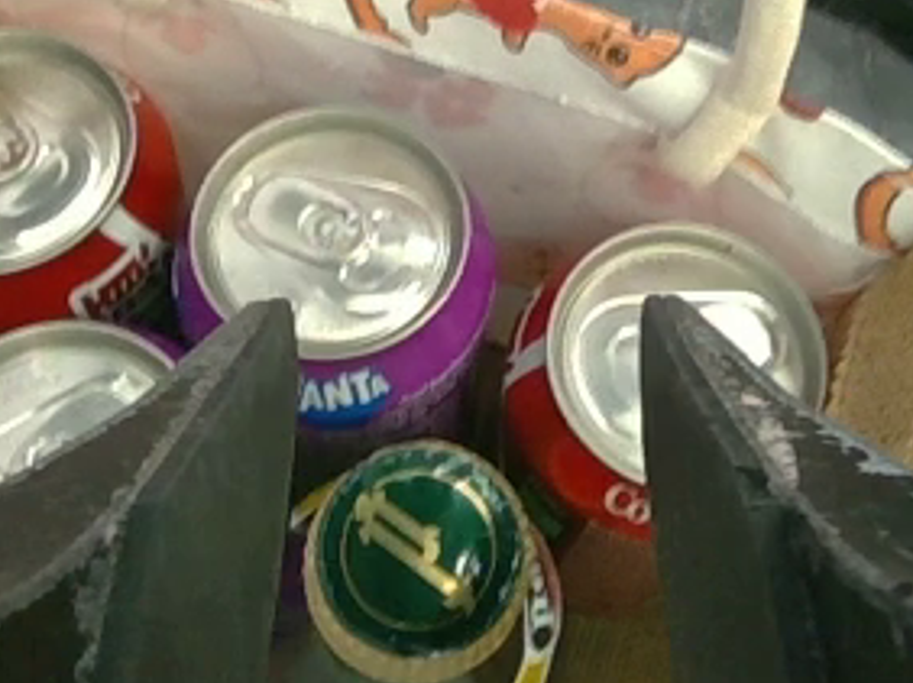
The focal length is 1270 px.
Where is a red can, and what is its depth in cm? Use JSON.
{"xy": [21, 182], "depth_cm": 24.4}
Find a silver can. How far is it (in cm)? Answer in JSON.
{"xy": [43, 386], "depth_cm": 22.7}
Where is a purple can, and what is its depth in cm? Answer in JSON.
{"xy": [328, 208], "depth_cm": 24.7}
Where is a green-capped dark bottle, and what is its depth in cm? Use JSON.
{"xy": [432, 661], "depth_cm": 14.8}
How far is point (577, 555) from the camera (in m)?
0.256
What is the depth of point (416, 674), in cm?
14.9
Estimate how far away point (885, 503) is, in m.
0.086
